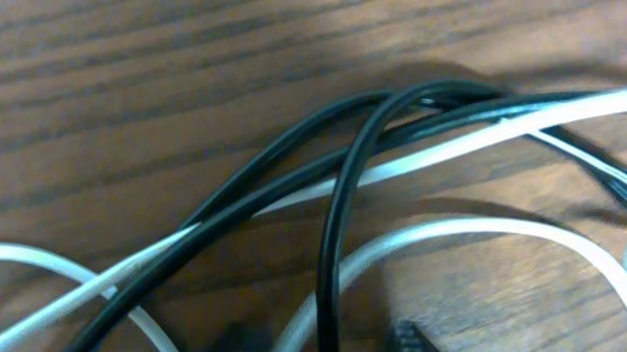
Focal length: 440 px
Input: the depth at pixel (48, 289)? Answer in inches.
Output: 3.7 in
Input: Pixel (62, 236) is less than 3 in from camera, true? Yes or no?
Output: No
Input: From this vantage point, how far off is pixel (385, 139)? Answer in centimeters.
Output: 10.2 cm
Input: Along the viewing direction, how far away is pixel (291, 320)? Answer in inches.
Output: 3.9 in
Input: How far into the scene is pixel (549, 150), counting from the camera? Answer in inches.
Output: 4.2 in
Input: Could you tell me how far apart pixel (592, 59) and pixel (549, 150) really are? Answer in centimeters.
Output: 2.7 cm
